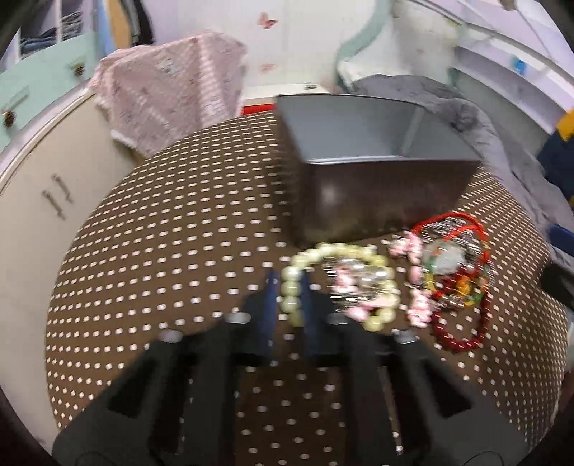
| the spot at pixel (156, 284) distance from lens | 12.1 centimeters. |
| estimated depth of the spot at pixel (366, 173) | 9.9 centimeters. |
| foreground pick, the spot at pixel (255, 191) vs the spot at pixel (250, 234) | The spot at pixel (250, 234). |
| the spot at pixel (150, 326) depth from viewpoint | 10.3 centimeters. |
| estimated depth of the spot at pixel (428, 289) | 11.9 centimeters. |
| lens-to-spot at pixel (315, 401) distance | 8.3 centimeters. |
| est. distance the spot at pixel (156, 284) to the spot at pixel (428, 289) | 17.7 centimeters. |
